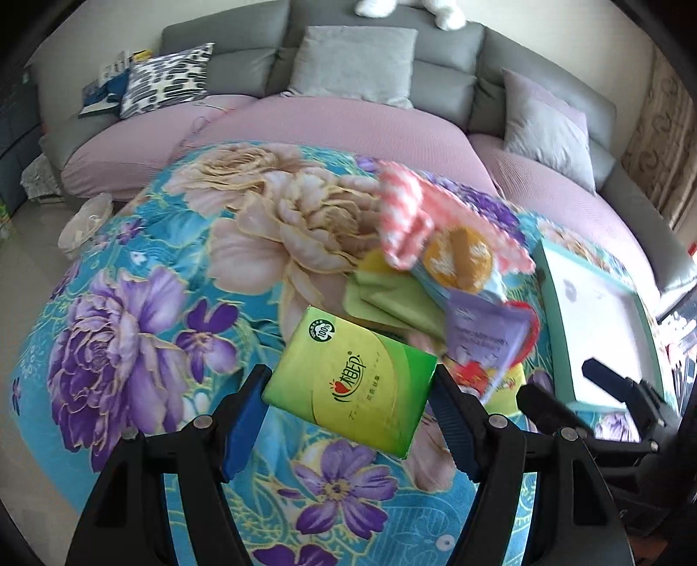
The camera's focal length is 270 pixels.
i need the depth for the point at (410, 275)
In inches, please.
The point at (410, 275) sits about 8.3 inches away.

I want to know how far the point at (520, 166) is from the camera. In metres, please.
Around 0.560 metres.

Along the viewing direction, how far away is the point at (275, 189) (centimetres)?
It's roughly 32.3 centimetres from the lens.

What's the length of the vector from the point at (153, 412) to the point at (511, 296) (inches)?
Just about 14.8 inches.

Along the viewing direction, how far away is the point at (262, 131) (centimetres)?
That's 46.9 centimetres.

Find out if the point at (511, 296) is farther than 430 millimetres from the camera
No.

